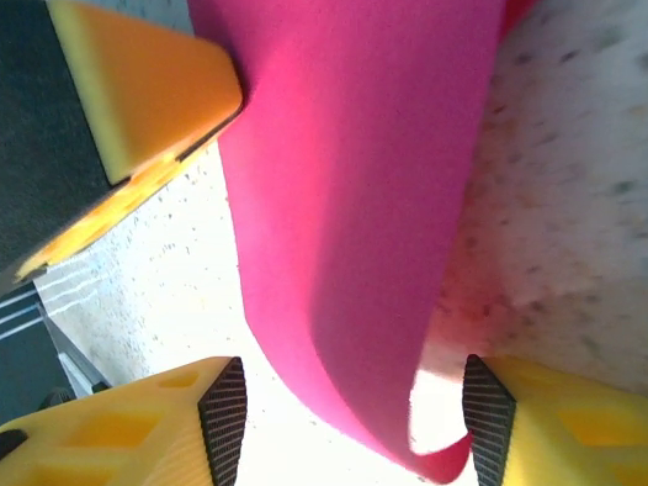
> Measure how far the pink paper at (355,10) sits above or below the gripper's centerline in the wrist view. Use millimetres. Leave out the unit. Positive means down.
-65
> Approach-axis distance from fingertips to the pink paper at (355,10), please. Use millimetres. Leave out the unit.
20
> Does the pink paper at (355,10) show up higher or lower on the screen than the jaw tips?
higher
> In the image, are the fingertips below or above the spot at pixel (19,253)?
below
